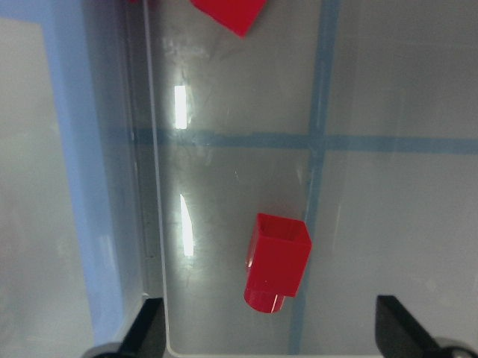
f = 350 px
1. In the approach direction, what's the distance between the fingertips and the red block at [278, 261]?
approx. 3.7 cm
